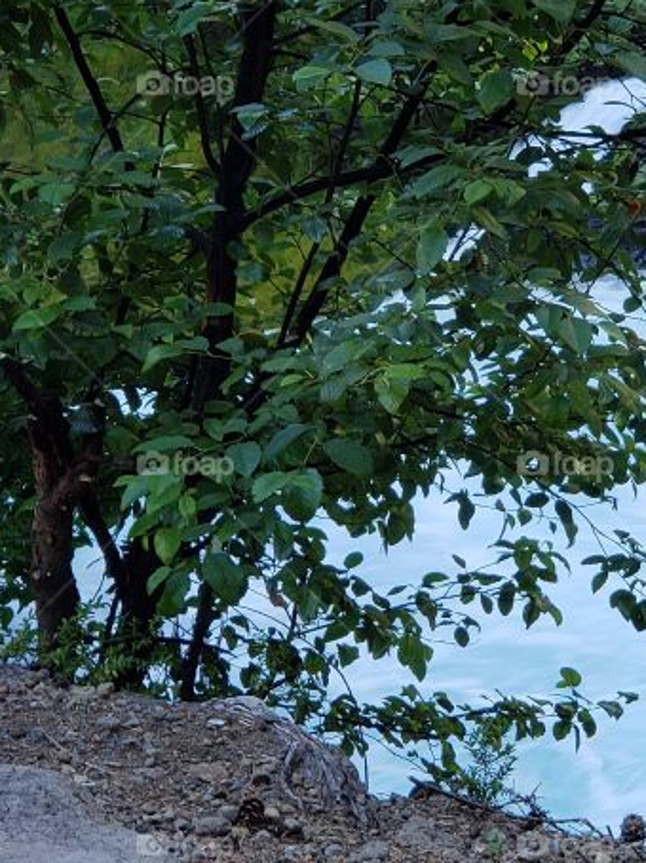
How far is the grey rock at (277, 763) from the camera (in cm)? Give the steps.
Edge pixels: (201, 710), (371, 814)
Physical size ≈ 39.0 cm
Apparent size = √((371 - 201)² + (814 - 710)²) = 199 px
Focal length ≈ 2040 px
Distance = focal length · physical size / apparent size = 2040 · 39.0 / 199 = 399.8 cm
